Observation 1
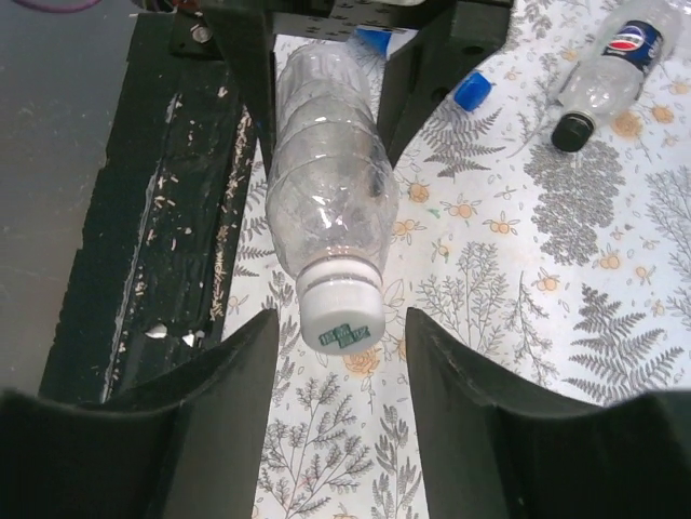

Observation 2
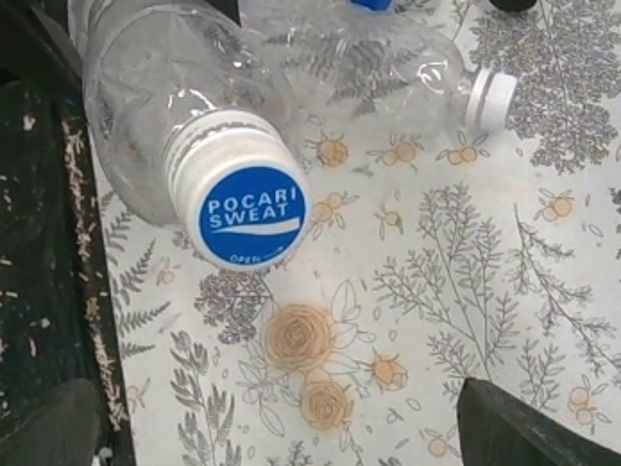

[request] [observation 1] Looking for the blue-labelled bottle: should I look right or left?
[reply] right
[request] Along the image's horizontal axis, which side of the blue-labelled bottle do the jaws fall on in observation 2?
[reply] right
